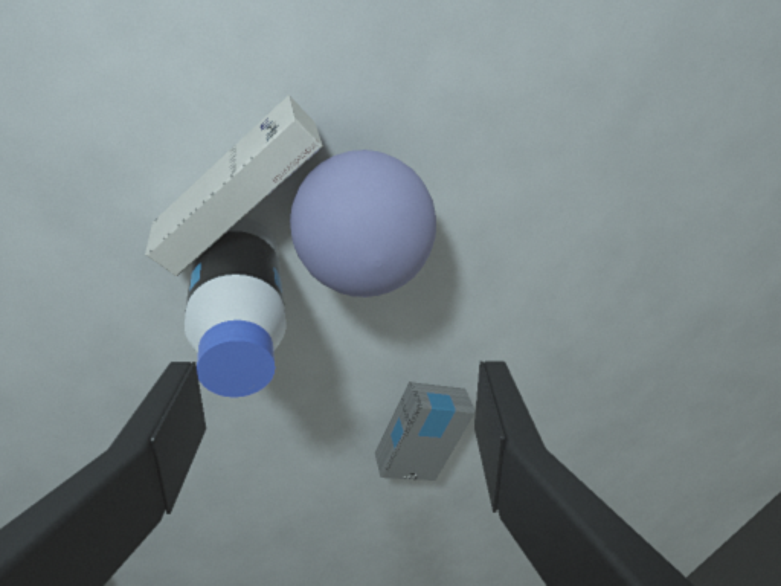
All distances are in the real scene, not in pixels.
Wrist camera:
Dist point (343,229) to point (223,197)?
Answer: 2 inches
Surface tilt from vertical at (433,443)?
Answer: 90°
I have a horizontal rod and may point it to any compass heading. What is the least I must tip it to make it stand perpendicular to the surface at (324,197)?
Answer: 26°
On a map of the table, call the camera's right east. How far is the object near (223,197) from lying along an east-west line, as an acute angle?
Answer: 38°
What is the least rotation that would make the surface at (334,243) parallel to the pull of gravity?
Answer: 55°
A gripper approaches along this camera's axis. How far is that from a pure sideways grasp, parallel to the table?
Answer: 52°
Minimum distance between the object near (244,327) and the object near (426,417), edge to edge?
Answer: 5 inches
